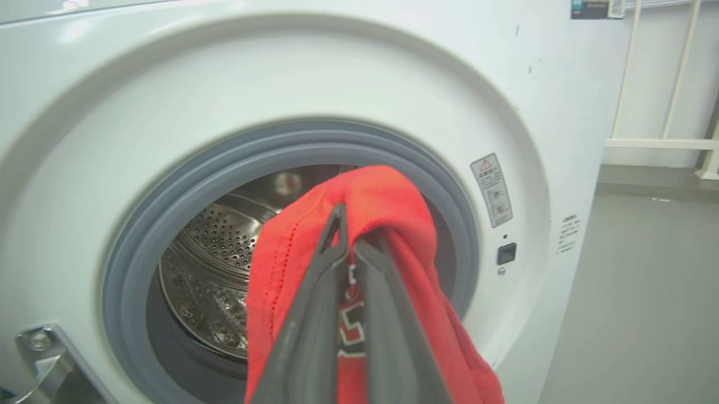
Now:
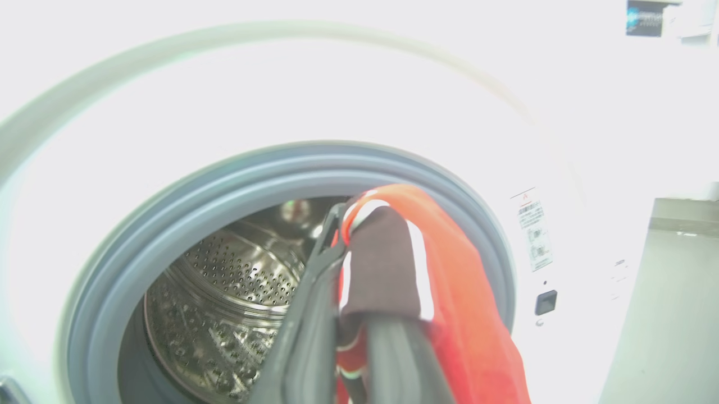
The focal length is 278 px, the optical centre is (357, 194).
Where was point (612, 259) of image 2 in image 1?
[562, 215]
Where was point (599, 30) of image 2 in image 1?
[547, 13]
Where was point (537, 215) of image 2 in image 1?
[496, 178]
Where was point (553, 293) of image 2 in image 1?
[512, 245]
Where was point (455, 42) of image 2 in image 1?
[416, 29]
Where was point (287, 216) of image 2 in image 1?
[281, 190]
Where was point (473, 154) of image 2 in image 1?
[437, 126]
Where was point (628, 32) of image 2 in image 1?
[574, 16]
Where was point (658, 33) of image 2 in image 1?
[605, 15]
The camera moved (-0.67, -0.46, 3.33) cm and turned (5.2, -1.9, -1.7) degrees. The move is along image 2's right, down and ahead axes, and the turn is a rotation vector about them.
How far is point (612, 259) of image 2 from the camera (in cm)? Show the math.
Same point in image 1: (562, 215)
Lens distortion: too large to triangulate
Estimated depth ~ 23.9 cm
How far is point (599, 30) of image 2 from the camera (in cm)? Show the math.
Same point in image 1: (547, 13)
Lens distortion: too large to triangulate
Estimated depth ~ 17.5 cm
